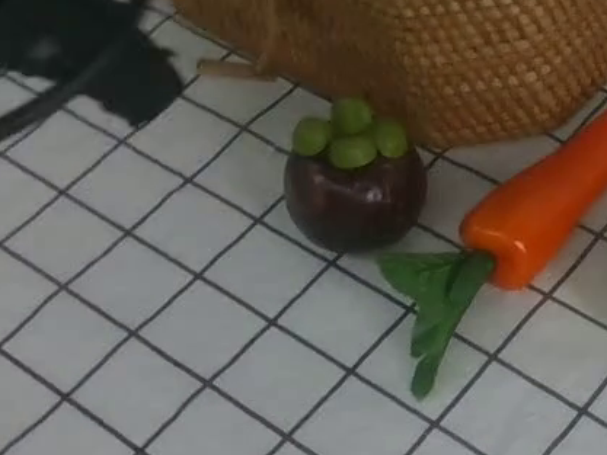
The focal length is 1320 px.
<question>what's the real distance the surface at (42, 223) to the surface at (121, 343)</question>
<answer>about 3.7 inches</answer>
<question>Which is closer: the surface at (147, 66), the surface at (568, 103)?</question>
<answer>the surface at (147, 66)</answer>
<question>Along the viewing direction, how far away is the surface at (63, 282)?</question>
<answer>about 25.6 inches</answer>
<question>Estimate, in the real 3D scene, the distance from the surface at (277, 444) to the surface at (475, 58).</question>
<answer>about 7.5 inches</answer>
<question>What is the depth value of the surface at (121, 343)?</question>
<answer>about 24.3 inches</answer>
